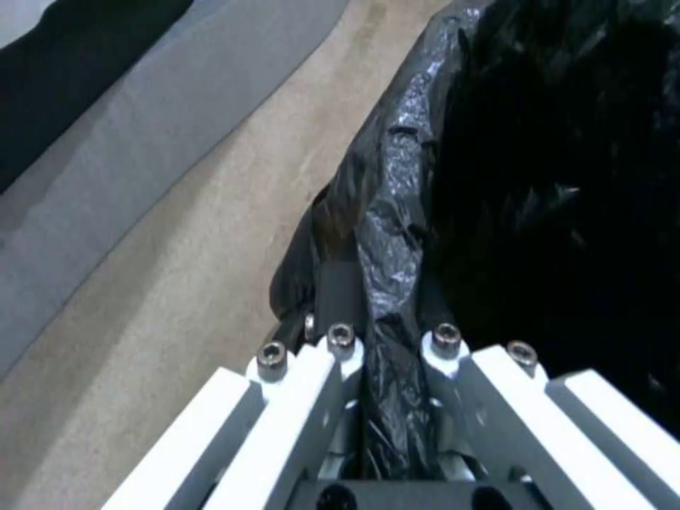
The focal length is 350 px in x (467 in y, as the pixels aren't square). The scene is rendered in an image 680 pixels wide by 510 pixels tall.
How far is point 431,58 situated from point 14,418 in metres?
0.57

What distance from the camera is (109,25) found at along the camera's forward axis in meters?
0.41

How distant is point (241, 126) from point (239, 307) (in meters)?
0.31

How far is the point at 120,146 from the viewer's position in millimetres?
491

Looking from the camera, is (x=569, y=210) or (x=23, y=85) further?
(x=23, y=85)

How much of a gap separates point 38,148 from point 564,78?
1.594 feet

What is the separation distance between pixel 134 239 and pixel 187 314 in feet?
0.49

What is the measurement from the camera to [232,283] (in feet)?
1.74

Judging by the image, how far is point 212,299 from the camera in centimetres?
51.5

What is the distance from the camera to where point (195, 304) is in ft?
1.68

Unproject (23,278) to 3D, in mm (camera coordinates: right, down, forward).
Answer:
(-397, 24, 427)

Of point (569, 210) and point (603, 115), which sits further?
point (569, 210)

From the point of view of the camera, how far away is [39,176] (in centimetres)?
40.5

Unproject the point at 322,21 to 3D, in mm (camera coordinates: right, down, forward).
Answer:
(-42, -406, 806)

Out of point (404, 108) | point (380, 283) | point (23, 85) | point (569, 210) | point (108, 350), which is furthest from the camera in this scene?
point (108, 350)

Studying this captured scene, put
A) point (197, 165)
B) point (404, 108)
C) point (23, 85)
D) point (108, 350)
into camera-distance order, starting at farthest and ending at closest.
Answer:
point (197, 165), point (108, 350), point (23, 85), point (404, 108)

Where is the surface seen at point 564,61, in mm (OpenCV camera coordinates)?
(112, -71, 171)

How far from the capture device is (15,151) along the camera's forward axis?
350 millimetres

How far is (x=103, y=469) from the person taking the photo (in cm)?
40.6

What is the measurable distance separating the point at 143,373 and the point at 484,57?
486 millimetres

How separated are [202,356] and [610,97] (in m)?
0.48

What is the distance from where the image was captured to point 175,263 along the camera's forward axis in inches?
21.26

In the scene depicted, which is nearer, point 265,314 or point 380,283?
point 380,283
